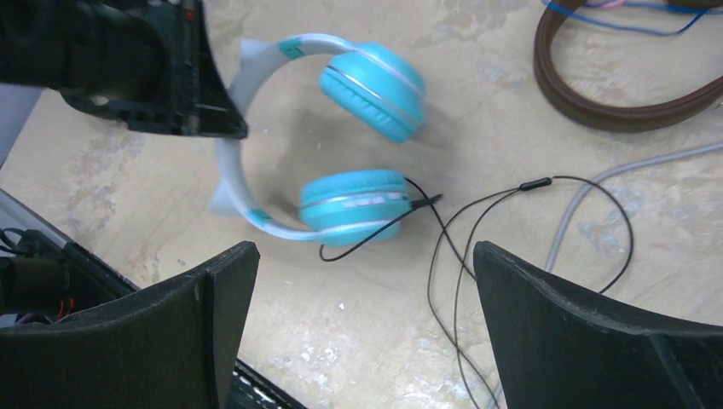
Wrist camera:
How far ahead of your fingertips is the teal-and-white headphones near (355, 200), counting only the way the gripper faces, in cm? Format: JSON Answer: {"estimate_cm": 9.2}
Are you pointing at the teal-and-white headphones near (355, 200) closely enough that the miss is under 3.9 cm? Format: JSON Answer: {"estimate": false}
